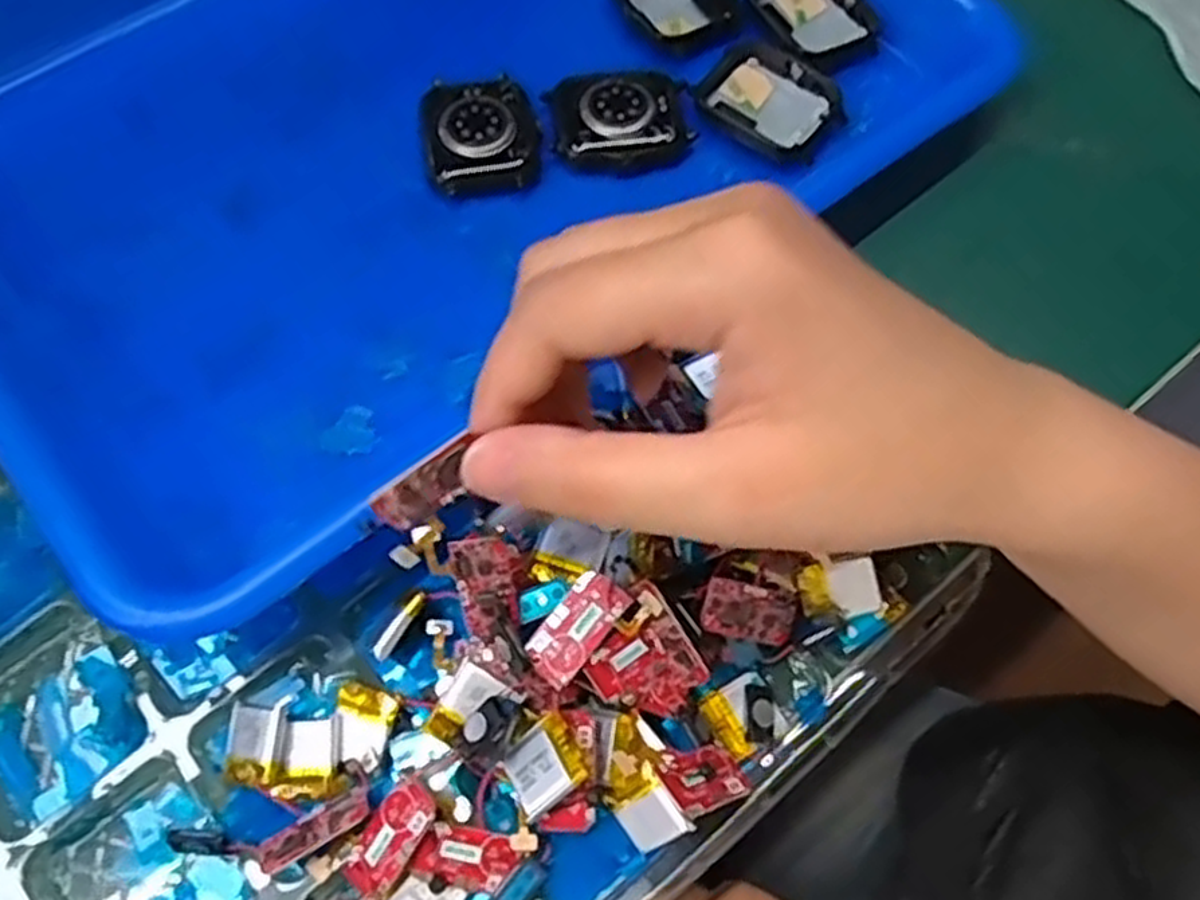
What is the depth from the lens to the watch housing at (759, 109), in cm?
32.3
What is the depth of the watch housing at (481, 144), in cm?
31.1
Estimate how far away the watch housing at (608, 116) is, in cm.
31.6
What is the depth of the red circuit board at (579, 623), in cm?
24.3
